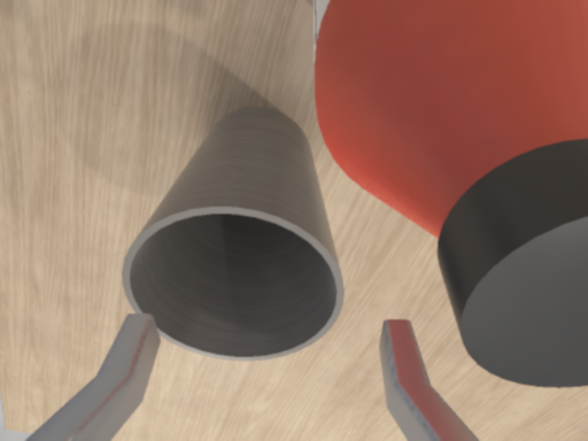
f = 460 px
how far till the fingertips are even with pixel [225, 409]
Answer:
Around 14.6 cm
Looking at this frame, how far are the fingertips from the cup?
Answer:
Around 13.0 cm
Teleop check — nudging the hand 10 cm forward, would it still be short of pixel [138, 179]? Return a boolean.
Answer:
True
The bottle is how far from the camera?
Answer:
Around 6.7 cm
How much approach distance remains between the fingertips and pixel [146, 396]?
Answer:
Around 14.7 cm
